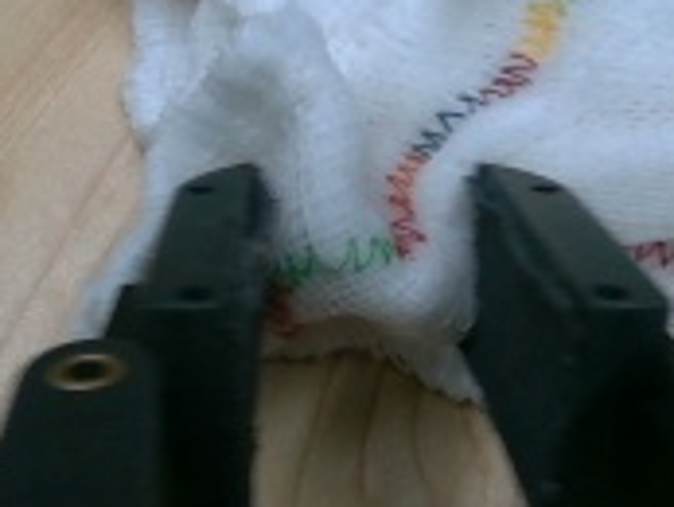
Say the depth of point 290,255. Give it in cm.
9.1 cm
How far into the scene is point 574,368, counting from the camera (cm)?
7.0 cm
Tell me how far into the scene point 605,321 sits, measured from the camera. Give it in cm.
6.9 cm
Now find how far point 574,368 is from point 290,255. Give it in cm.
3.4 cm
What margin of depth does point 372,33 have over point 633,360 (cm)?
3.4 cm
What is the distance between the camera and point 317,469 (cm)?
10.9 cm
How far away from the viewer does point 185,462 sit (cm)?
7.4 cm
